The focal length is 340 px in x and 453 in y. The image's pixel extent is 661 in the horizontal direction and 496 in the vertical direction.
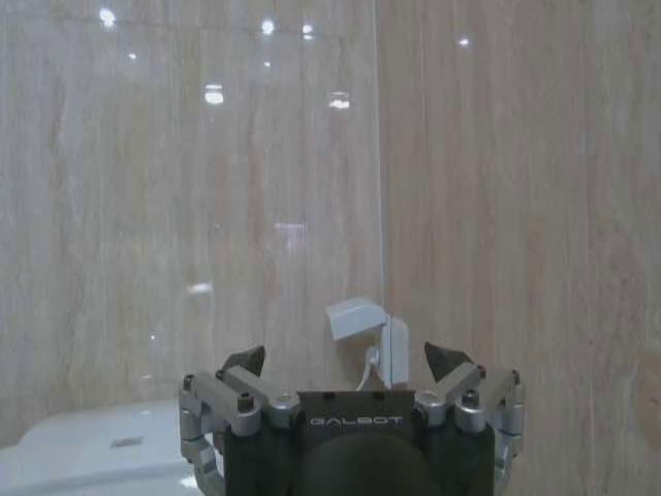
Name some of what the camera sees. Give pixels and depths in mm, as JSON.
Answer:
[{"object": "wall", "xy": [345, 362], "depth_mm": 691}]

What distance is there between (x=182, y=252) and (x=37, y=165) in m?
0.310

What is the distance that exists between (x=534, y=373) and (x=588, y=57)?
22.4 centimetres

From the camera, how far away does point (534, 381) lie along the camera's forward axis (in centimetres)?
33.9

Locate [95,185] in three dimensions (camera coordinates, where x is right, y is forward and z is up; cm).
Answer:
(-48.5, 66.9, 10.8)

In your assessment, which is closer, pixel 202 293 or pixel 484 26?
pixel 484 26

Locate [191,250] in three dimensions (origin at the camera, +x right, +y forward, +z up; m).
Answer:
(-0.292, 0.680, 0.008)

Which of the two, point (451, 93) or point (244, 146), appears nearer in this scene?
point (451, 93)

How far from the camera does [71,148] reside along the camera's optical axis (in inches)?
26.27

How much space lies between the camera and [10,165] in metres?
0.647

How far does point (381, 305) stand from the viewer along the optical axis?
0.713m

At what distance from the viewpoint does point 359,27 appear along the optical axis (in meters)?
0.769

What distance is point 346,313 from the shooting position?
0.630 meters

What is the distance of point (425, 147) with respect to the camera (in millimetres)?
580

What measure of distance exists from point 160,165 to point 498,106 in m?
0.632

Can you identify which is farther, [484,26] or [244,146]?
[244,146]

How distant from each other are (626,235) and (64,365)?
841 millimetres

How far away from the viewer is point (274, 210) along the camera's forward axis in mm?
707
